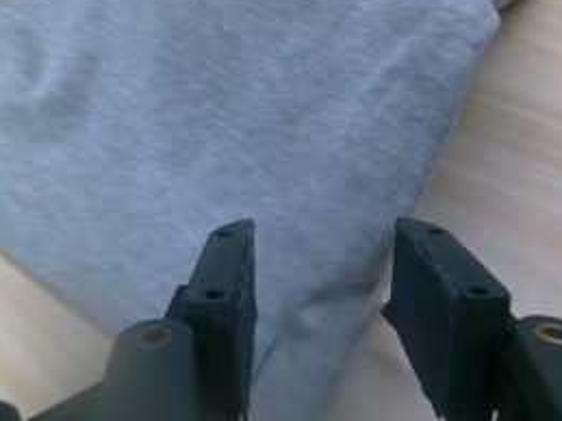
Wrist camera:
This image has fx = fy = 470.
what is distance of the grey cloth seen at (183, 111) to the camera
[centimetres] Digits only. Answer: 15.7
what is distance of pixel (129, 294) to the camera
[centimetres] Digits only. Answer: 12.0
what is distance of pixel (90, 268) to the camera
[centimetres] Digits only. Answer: 13.5
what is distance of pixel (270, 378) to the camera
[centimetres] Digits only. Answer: 10.0
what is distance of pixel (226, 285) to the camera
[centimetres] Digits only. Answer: 7.6
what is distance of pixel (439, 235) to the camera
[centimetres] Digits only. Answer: 9.2
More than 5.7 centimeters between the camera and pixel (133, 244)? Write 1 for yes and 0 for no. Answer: 1
